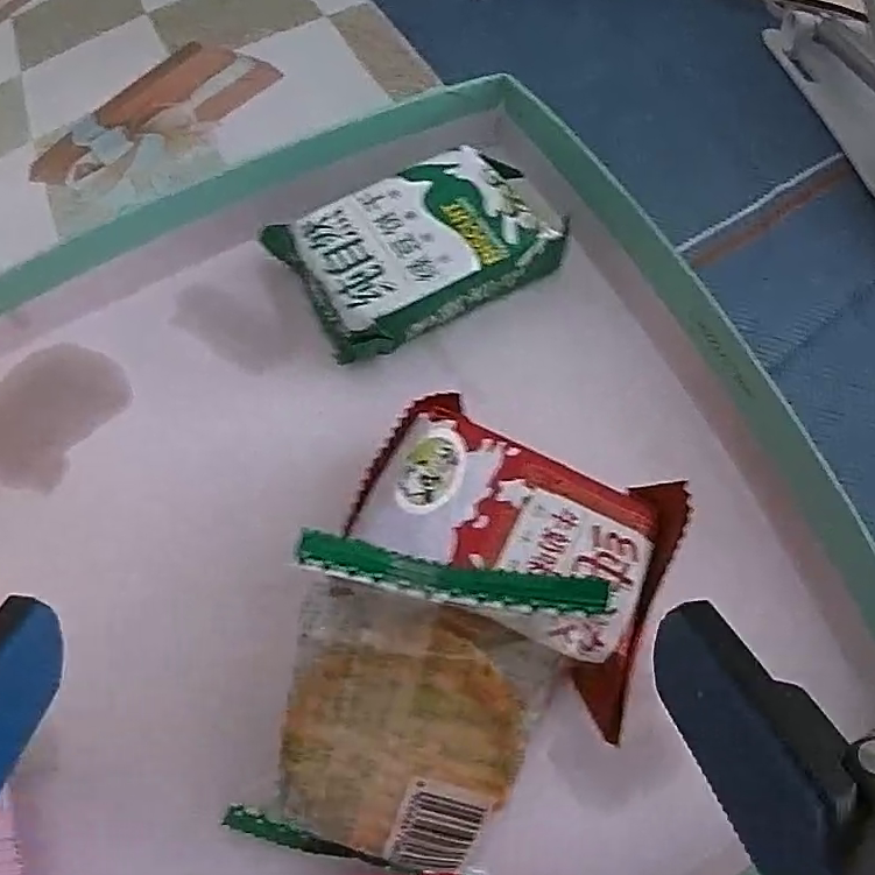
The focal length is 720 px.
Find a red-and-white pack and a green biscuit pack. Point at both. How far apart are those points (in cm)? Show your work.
Red-and-white pack: pixel (515, 540), depth ≈ 15.1 cm
Green biscuit pack: pixel (418, 254), depth ≈ 18.8 cm
Offset in the image plane ≈ 7.1 cm
Depth offset = 18.8 - 15.1 = 3.7 cm
Total distance = sqrt(offset in the image plane^2 + depth offset^2) = sqrt(7.1^2 + 3.7^2) = 8.0 cm
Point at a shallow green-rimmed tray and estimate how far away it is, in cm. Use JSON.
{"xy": [223, 485], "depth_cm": 19.1}
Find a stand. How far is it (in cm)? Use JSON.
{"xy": [848, 107], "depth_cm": 23.2}
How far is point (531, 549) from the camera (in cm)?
15.0
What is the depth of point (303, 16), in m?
0.278
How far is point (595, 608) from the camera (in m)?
0.140
